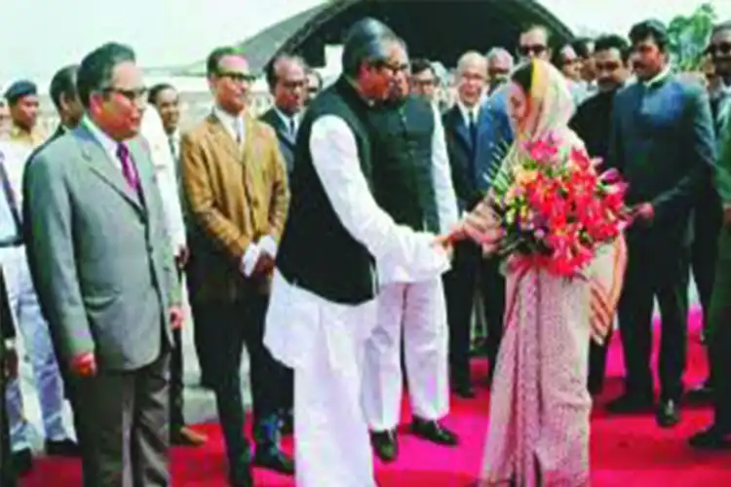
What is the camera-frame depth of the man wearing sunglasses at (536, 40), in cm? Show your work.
Opposite edges: (533, 24), (533, 57)
True span across the line of sight ≈ 18.2 cm
Span in the image = 57 - 24 = 33 px
Focal length ≈ 1230 px
Distance = focal length · true span / span in the image = 1230 · 18.2 / 33 = 678.4 cm
